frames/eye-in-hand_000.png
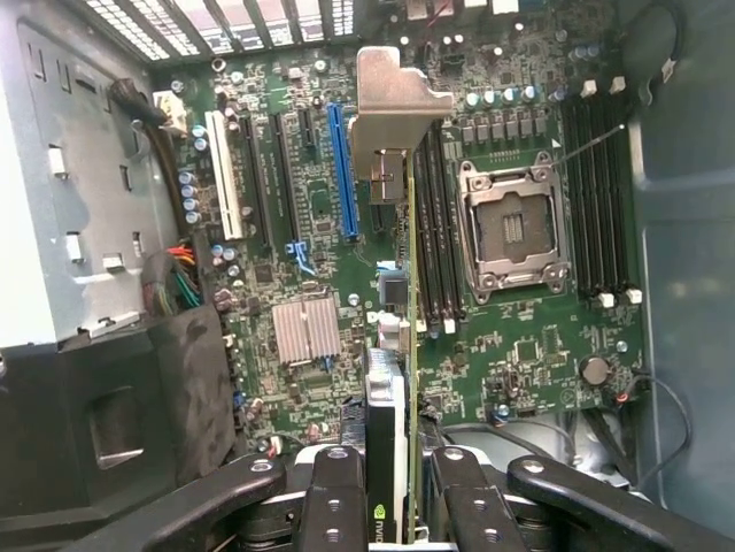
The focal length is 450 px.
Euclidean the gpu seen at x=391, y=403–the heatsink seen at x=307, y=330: 8 inches
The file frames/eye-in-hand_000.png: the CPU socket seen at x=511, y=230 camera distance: 13 inches
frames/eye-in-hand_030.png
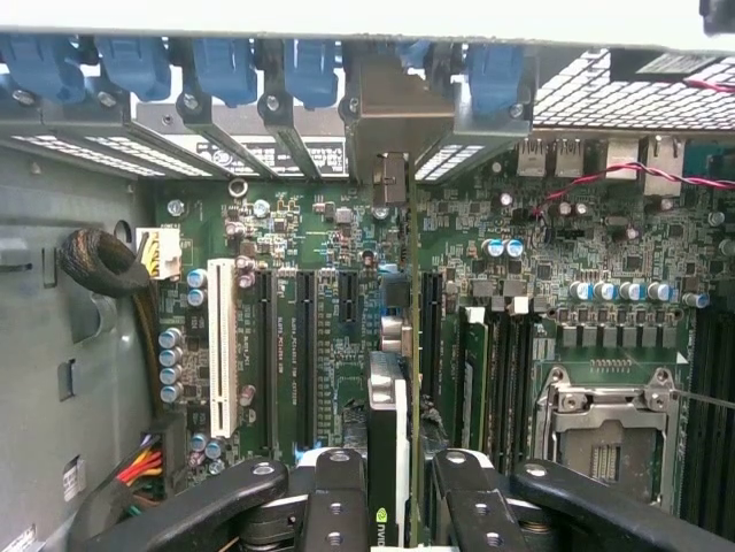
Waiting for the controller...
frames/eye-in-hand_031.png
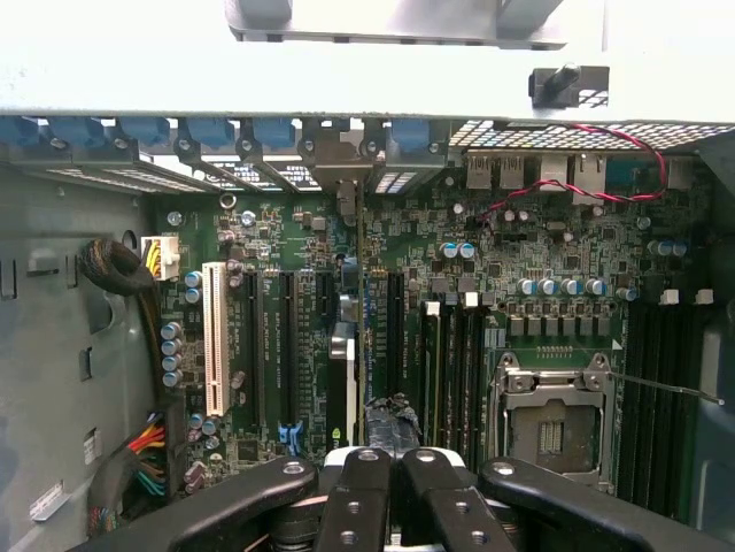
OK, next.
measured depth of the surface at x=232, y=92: 4 inches
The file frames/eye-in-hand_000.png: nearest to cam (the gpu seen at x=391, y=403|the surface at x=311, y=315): the gpu seen at x=391, y=403
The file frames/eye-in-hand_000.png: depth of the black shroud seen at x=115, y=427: 8 inches
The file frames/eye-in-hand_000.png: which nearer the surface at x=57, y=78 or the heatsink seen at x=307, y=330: the surface at x=57, y=78
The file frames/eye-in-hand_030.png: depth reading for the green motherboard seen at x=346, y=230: 9 inches
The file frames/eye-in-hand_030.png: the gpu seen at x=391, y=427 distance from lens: 5 inches
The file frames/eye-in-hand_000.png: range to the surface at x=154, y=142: 12 inches
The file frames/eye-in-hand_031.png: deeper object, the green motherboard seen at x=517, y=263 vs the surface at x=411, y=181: the green motherboard seen at x=517, y=263
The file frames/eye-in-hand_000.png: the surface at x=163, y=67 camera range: 12 inches
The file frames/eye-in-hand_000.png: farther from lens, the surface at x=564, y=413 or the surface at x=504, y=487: the surface at x=564, y=413
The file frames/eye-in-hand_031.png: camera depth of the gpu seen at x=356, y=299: 8 inches
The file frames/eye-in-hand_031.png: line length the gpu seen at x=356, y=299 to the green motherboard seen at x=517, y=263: 4 inches
